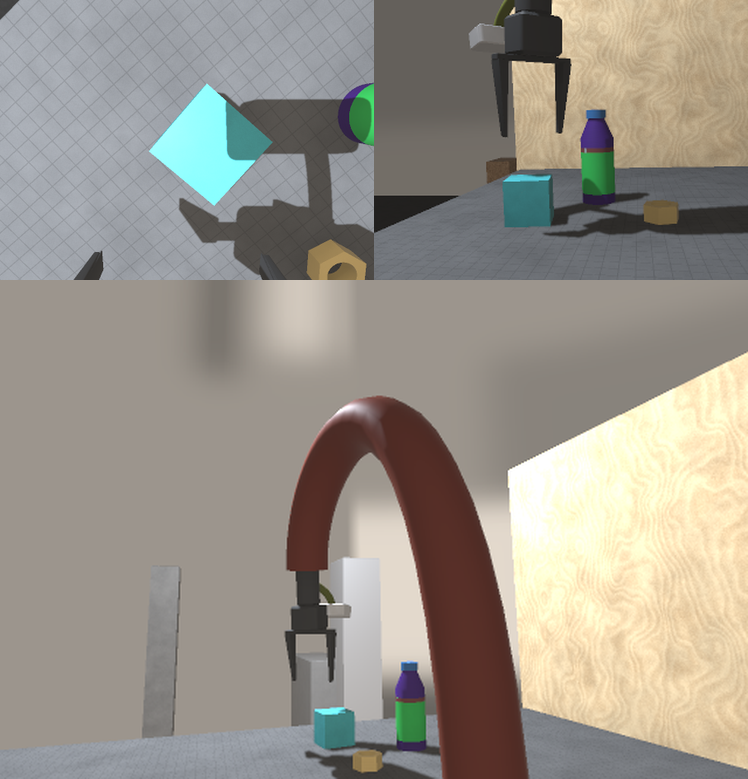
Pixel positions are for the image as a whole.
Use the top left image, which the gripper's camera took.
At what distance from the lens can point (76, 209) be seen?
226 millimetres

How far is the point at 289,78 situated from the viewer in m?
0.215

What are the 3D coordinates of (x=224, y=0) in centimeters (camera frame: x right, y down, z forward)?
(2.9, -11.0, 20.6)

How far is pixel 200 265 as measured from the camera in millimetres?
235

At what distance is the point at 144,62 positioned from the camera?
8.31 inches

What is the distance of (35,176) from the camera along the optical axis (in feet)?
0.726

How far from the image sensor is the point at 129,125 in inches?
8.55

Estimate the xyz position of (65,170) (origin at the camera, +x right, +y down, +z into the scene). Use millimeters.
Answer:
(-106, 27, 221)

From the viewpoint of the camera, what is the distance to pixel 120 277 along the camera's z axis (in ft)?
0.770

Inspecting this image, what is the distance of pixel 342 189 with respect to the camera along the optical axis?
22.8 cm
